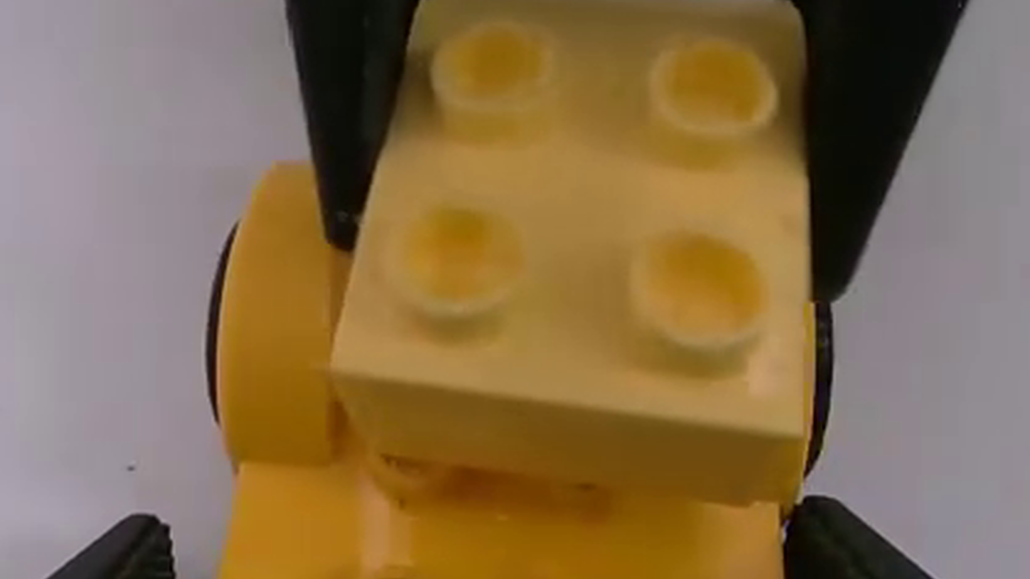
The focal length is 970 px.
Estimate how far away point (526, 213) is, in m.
0.071
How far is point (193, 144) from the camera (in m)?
0.143
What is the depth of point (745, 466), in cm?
6.7
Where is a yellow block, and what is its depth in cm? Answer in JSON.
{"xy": [577, 301], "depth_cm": 6.8}
